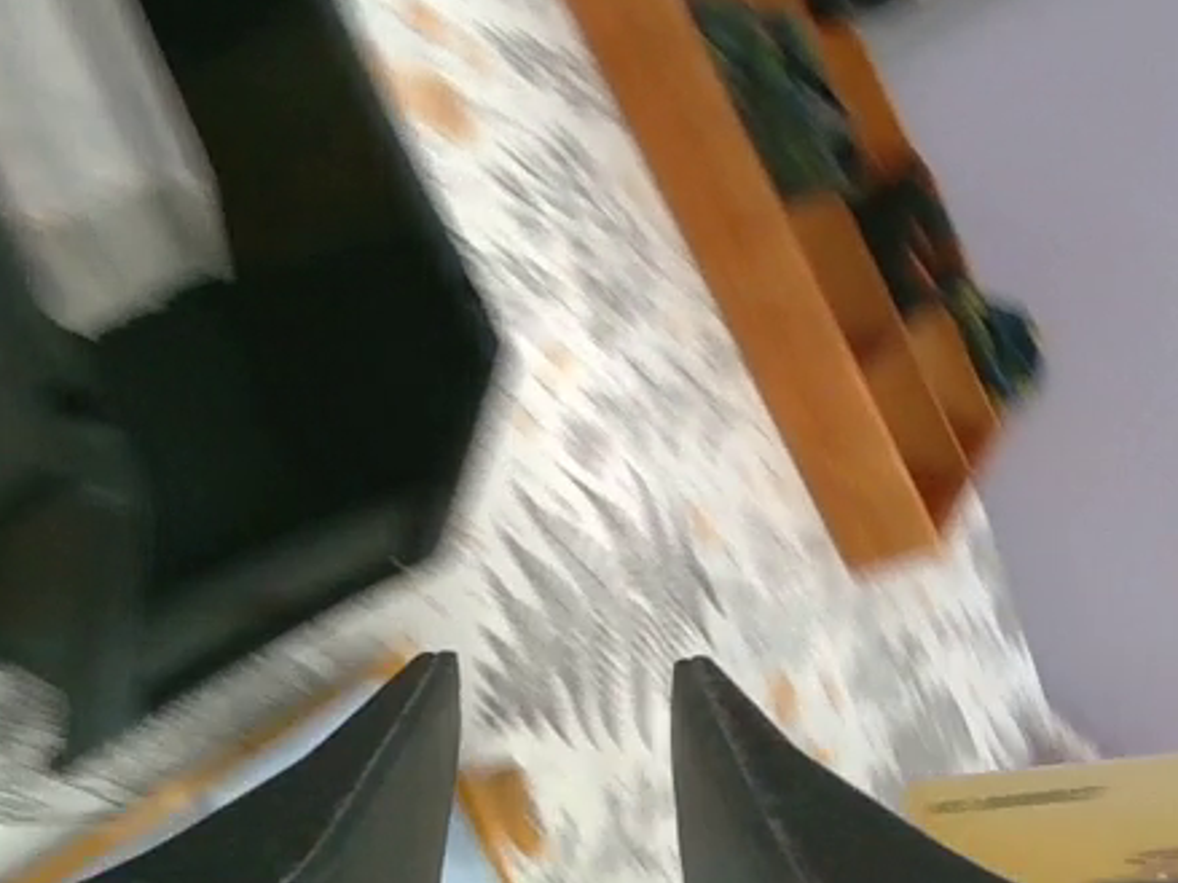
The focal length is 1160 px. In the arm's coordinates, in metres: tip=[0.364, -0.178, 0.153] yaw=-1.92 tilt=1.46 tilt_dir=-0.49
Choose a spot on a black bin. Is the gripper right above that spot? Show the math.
Black bin: at (178, 479)
Going straight down, the gripper lands at: (24, 851)
Error right in the image ~ 0.013 m
Error up in the image ~ 0.093 m
Image right, in the arm's axes = (cos(yaw), sin(yaw)) = (cos(-1.92), sin(-1.92)) = (-0.342, -0.940)
Image up, in the arm's axes = (-sin(yaw), cos(yaw)) = (0.940, -0.342)
Move = error right * image right + error up * image up = 0.013 * (-0.342, -0.940) + 0.093 * (0.940, -0.342) = (0.083, -0.044) m
Target = tip + move = (0.364, -0.178) + (0.083, -0.044) = (0.447, -0.222) m
Length of the move = sqrt(0.083**2 + (-0.044)**2) = 0.094 m
Lined up (within 0.02 m)? 0.094 >= 0.02, so no
